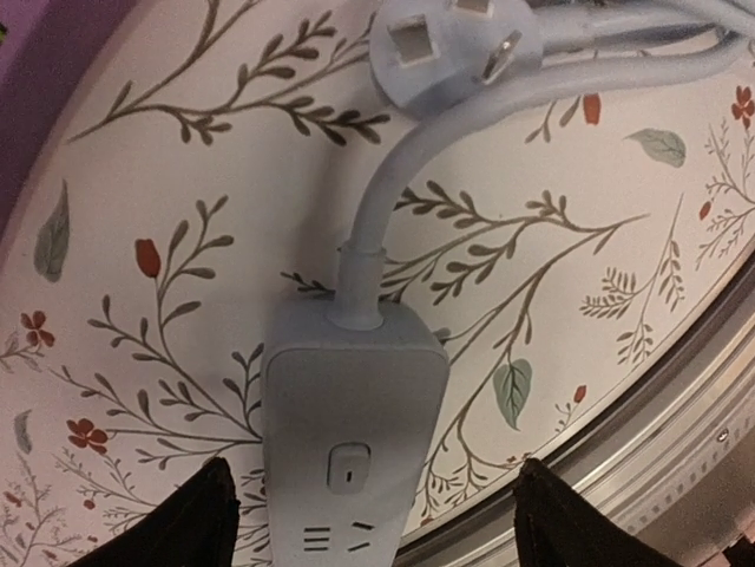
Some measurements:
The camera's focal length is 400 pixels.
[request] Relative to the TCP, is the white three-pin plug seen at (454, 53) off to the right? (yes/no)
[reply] Yes.
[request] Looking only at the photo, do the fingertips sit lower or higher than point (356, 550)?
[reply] Higher.
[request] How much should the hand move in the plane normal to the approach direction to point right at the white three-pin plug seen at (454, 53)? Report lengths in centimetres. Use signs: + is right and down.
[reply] 1.7, -9.8
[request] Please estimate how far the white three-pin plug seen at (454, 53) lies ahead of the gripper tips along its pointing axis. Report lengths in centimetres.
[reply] 2.9
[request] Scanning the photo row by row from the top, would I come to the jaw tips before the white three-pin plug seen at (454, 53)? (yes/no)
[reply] No.
